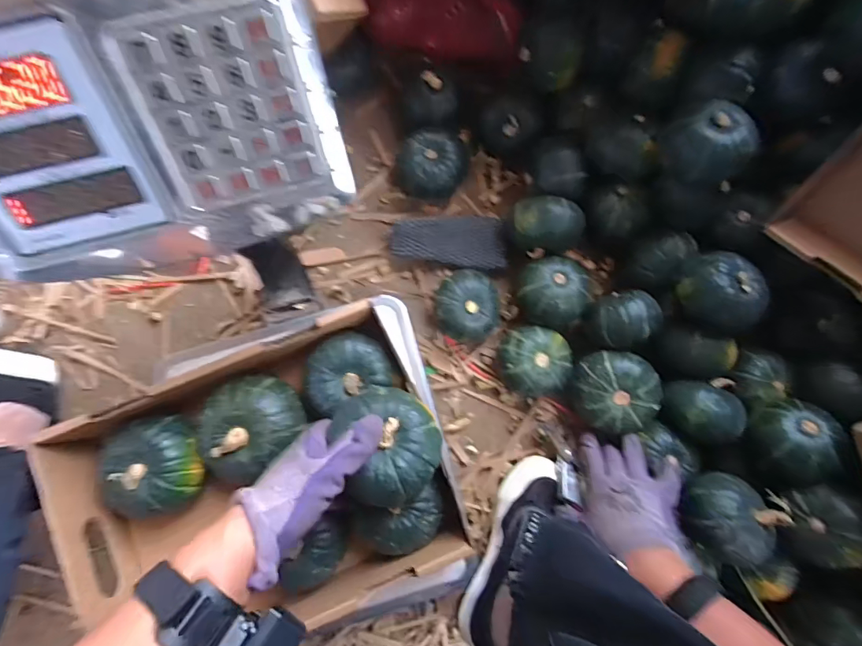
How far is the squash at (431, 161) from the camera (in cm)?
59.6
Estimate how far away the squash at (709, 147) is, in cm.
48.1
